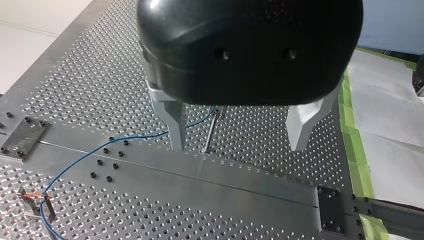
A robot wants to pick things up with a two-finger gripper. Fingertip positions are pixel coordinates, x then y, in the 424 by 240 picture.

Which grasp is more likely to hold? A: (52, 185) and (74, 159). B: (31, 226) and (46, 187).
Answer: B

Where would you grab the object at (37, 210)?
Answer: [[26, 222], [48, 189]]

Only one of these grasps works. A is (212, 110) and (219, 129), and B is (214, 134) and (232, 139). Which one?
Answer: A

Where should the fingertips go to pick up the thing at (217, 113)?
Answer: [[207, 116], [224, 121]]

